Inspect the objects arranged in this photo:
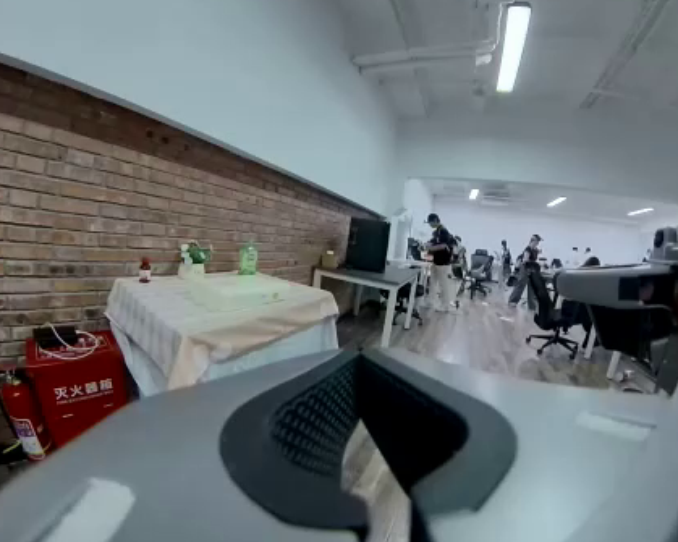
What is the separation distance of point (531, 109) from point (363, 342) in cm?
406.8

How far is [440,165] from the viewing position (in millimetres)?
3214

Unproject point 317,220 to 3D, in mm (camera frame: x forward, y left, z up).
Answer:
(2173, 195, 451)

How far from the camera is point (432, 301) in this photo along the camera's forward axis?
4.041m

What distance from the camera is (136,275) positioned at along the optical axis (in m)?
0.935

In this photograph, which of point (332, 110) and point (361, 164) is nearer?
point (332, 110)

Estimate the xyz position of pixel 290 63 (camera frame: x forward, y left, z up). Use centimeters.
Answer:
(122.0, 34.4, 130.6)

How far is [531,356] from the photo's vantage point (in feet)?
7.274

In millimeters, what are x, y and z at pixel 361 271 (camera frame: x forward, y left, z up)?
(2266, -208, -2)

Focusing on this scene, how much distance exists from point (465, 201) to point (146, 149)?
6269 mm

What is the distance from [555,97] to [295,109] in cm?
371.2

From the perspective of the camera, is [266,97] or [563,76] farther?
[563,76]

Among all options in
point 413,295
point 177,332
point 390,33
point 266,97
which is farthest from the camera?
point 413,295

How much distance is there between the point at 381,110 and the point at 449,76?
981 millimetres

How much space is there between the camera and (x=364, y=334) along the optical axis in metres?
2.742

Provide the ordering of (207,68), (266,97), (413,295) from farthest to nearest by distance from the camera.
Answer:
(413,295), (266,97), (207,68)

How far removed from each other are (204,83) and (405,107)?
3.166m

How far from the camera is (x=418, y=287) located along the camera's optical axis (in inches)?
134.36

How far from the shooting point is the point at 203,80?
82.2cm

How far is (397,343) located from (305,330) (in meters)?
1.670

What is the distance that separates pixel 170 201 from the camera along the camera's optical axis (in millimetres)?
1008

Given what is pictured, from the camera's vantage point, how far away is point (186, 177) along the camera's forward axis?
104.6 cm
